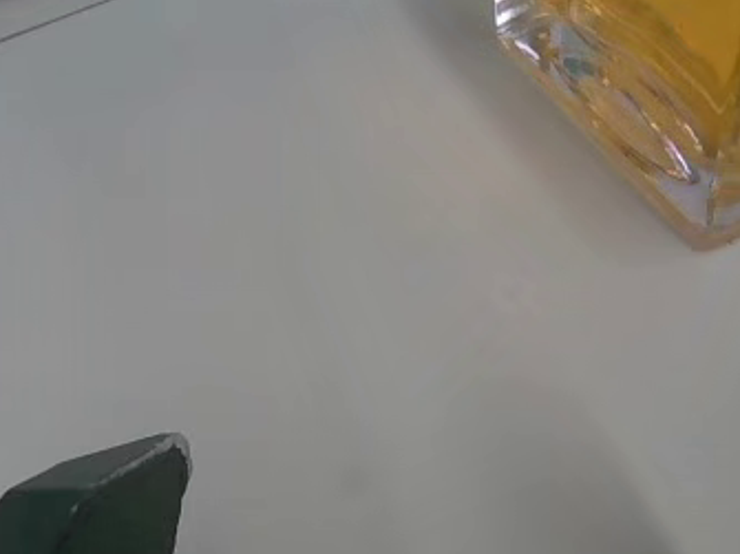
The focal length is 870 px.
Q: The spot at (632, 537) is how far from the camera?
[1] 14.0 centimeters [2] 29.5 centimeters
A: [1]
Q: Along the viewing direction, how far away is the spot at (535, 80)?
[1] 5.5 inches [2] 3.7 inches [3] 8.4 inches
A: [3]
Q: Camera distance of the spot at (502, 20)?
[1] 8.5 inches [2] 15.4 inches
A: [1]
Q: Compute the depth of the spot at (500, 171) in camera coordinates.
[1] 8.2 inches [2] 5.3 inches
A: [1]
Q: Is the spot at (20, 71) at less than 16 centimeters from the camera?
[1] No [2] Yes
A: [1]
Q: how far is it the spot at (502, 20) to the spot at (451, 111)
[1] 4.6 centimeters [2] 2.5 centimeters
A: [2]
